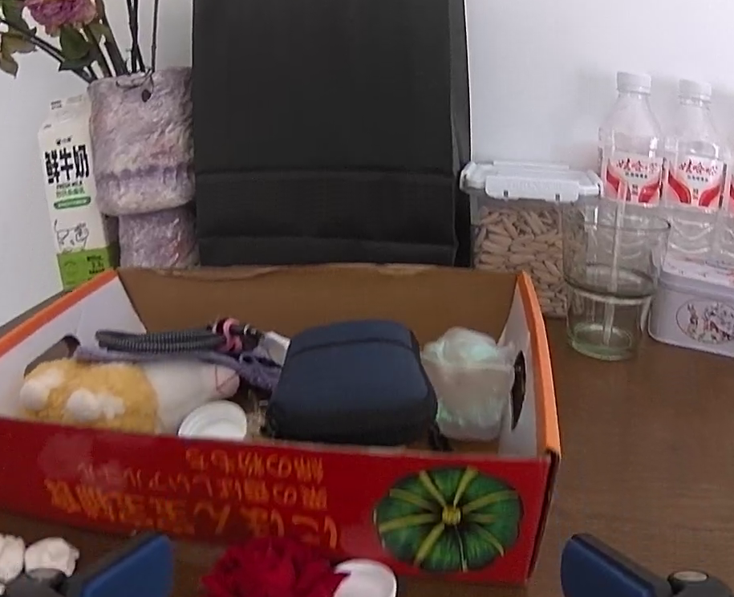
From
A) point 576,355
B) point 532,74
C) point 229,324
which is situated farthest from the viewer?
point 532,74

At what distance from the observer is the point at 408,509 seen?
0.727 feet

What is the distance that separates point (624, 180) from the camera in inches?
19.57

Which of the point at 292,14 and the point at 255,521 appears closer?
the point at 255,521

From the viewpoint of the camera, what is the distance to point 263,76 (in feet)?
1.696

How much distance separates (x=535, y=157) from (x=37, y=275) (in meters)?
0.723

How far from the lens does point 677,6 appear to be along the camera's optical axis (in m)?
0.480

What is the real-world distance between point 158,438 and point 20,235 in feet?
2.449

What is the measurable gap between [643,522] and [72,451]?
28.0 cm

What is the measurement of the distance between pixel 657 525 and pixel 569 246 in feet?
0.790

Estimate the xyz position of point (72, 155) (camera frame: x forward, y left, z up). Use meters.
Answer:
(0.611, 0.332, 0.174)

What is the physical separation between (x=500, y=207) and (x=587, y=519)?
292mm

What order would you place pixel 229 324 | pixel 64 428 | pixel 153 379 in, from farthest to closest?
pixel 229 324 > pixel 153 379 > pixel 64 428

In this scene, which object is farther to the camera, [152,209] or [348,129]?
[152,209]

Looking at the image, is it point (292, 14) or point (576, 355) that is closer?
point (576, 355)

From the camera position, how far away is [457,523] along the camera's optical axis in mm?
220

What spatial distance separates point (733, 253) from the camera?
49.5cm

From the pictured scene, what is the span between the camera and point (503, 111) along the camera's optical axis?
0.570 metres

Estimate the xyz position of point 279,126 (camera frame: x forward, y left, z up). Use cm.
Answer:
(52.6, 7.9, 15.8)

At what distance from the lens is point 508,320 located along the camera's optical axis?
1.379 feet

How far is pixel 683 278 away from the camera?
442 millimetres

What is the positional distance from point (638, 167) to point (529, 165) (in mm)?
110

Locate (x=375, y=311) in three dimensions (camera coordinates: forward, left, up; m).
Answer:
(0.439, -0.006, -0.010)
